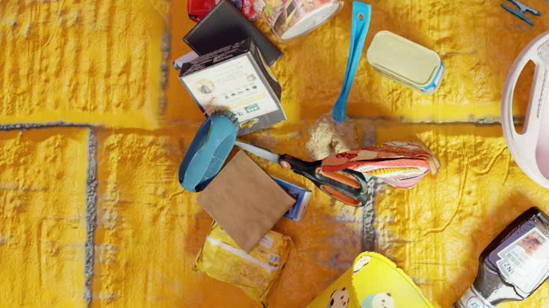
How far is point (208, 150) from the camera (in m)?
0.79
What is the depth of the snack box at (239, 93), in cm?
83.3
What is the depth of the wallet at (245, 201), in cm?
81.8
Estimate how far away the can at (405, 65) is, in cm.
78.2
